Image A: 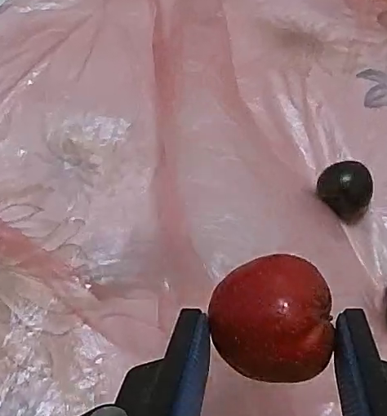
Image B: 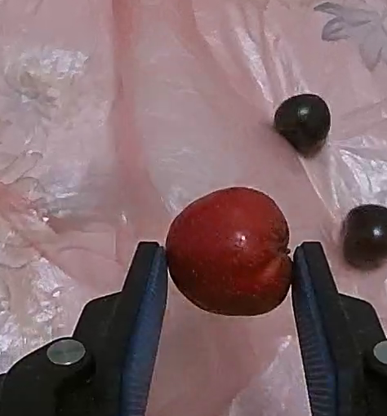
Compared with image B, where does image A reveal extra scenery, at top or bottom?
top
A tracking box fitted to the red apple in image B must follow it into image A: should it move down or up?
down
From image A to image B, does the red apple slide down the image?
no
